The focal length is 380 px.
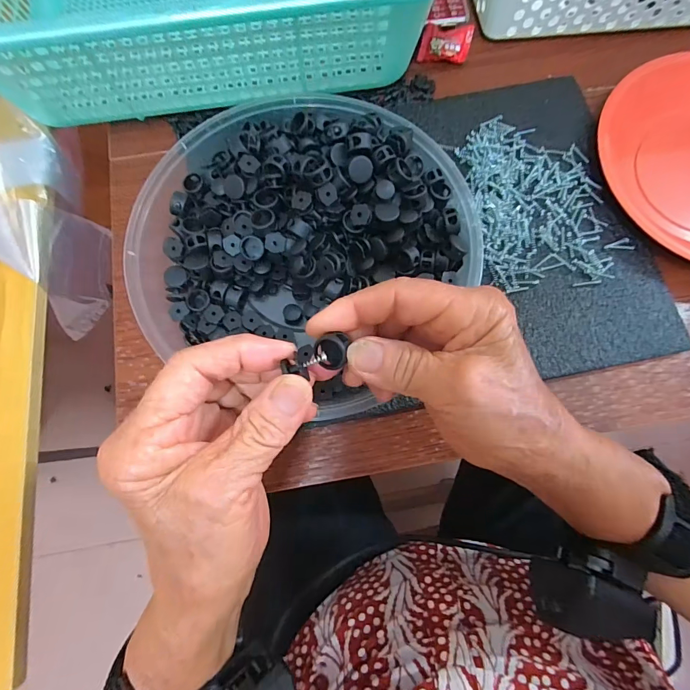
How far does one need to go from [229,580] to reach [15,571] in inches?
7.98

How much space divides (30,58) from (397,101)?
0.881ft

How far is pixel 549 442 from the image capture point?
165 mm

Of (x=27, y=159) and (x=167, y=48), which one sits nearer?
(x=167, y=48)

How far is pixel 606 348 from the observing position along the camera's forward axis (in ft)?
0.90

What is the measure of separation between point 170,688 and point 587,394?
0.991 feet

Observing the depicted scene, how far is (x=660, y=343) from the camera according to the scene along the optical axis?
275 mm

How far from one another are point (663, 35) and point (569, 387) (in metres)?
0.35

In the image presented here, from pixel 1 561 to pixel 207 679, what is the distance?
0.17 metres

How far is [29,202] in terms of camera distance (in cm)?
31.0

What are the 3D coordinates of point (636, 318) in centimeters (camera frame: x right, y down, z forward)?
(21.4, -2.0, 28.1)

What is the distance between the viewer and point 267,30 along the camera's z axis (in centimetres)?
26.0

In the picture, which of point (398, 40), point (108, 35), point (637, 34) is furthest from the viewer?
point (637, 34)

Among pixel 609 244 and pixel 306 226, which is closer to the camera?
pixel 306 226

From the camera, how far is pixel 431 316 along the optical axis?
0.17 meters

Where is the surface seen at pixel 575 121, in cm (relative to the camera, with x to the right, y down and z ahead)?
(19.3, -18.7, 32.3)

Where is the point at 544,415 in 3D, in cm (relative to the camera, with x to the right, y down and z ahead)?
(8.5, 3.0, 16.4)

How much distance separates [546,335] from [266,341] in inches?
8.40

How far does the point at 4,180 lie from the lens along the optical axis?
0.30 metres

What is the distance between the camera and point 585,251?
29.1 cm

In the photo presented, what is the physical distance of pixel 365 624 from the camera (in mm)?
282

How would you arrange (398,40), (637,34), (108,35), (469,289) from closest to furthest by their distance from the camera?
1. (469,289)
2. (108,35)
3. (398,40)
4. (637,34)

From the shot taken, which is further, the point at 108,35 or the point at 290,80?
the point at 290,80
